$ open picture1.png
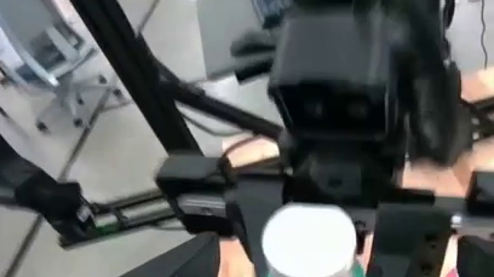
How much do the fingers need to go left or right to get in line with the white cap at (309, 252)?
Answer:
0.009 meters to the left
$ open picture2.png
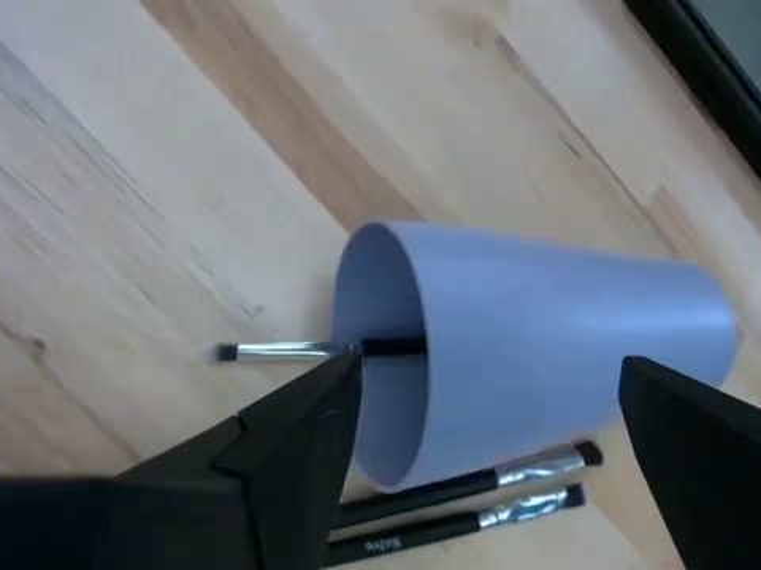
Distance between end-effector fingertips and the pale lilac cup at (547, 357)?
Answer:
0.031 meters
